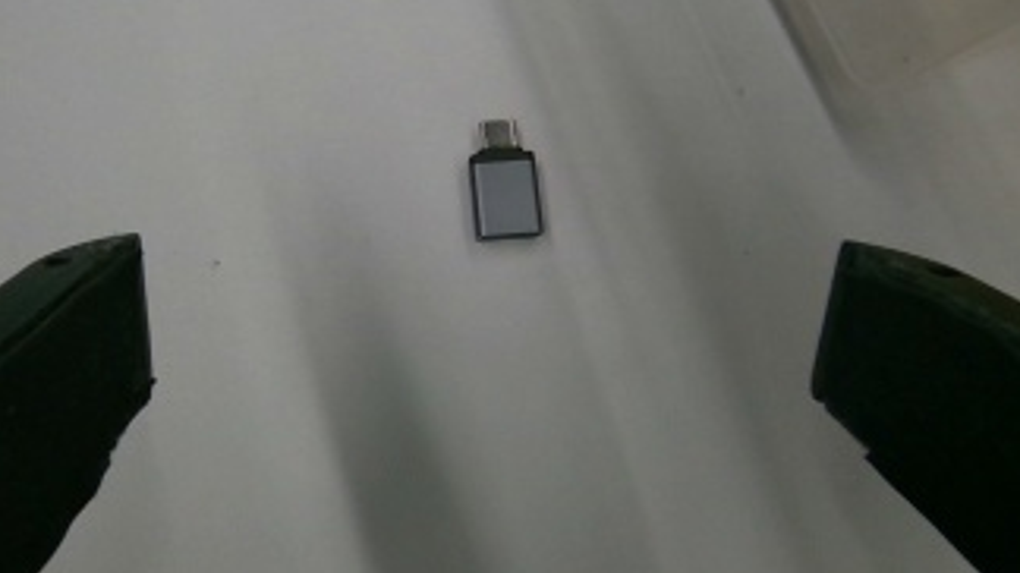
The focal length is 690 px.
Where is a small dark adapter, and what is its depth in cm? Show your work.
Location: (502, 165)
Edge pixels: (473, 182), (536, 176)
Apparent size = √((536 - 473)² + (182 - 176)²) = 63 px
Physical size ≈ 1.4 cm
Depth = focal length × physical size / apparent size = 690 × 1.4 / 63 = 15.3 cm
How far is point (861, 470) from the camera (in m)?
0.141
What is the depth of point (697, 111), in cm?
15.8
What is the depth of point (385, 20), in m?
0.163
